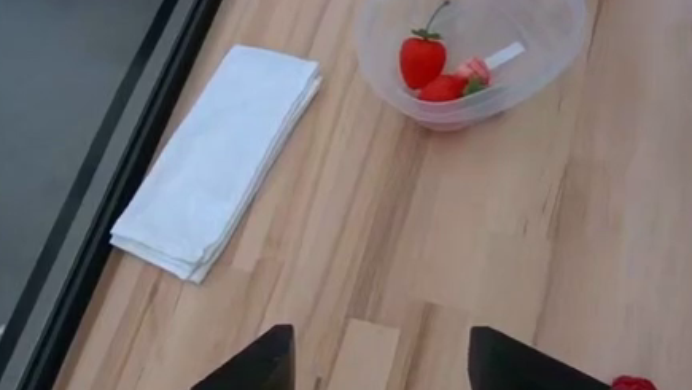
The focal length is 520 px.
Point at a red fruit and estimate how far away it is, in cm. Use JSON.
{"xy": [422, 51], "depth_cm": 42.7}
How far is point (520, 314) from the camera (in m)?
0.369
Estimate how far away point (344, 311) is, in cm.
40.6
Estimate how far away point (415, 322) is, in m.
0.387
